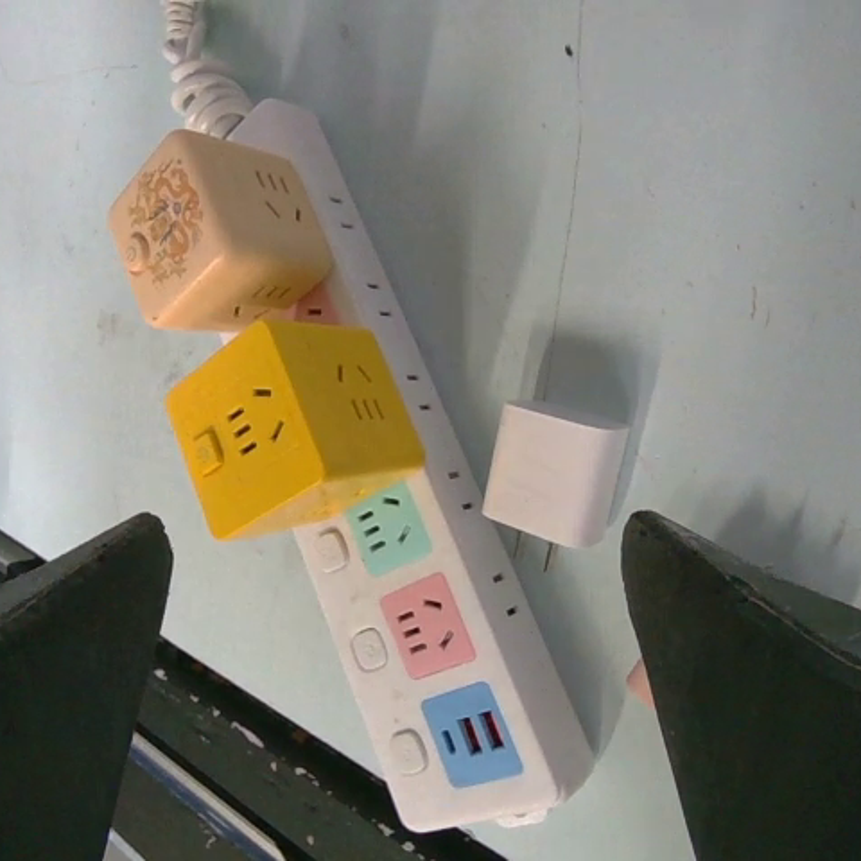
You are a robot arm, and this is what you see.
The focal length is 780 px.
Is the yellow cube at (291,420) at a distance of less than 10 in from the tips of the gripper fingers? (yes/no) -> yes
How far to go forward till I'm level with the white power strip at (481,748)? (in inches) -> 0.3 in
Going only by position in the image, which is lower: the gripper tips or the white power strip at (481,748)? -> the white power strip at (481,748)
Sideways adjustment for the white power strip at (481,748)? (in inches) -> right 1.3 in
